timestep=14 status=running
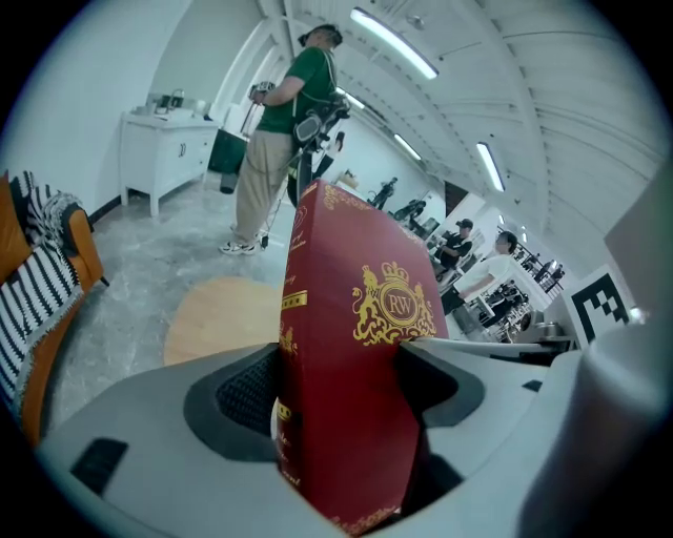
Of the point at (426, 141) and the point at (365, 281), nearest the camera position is the point at (365, 281).
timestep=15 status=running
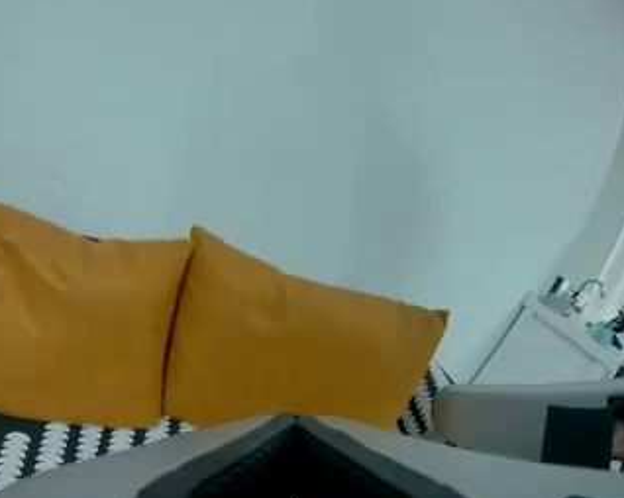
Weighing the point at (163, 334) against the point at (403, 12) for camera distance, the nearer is the point at (163, 334).
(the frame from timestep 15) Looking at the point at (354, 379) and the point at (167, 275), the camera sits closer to the point at (167, 275).
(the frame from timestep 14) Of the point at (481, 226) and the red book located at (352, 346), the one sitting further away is the point at (481, 226).
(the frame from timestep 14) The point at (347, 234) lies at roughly 113 millimeters from the camera.
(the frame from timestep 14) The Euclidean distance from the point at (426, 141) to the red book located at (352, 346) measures 5177 millimeters.
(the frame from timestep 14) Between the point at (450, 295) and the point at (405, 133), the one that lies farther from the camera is the point at (405, 133).
